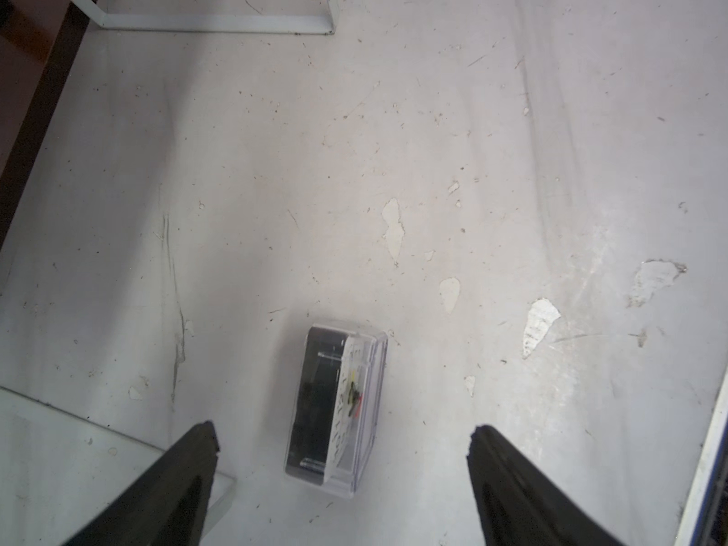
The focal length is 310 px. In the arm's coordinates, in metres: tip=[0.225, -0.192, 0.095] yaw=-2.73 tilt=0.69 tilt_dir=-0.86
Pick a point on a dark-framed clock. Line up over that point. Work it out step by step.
Dark-framed clock: at (324, 379)
Going straight down, the gripper lands at: (371, 408)
Offset right in the image ≈ -0.015 m
Offset up in the image ≈ 0.015 m
Image right, in the arm's axes = (cos(yaw), sin(yaw)) = (cos(-2.73), sin(-2.73)) = (-0.916, -0.400)
Image up, in the arm's axes = (-sin(yaw), cos(yaw)) = (0.400, -0.916)
Move = offset right × image right + offset up × image up = -0.015 × (-0.916, -0.400) + 0.015 × (0.400, -0.916) = (0.020, -0.008) m
New position = tip + move = (0.225, -0.192) + (0.020, -0.008) = (0.245, -0.200) m
Distance to move = √(0.020² + (-0.008)²) = 0.022 m
Lined up already (within 0.02 m)? 0.022 ≥ 0.02, so no
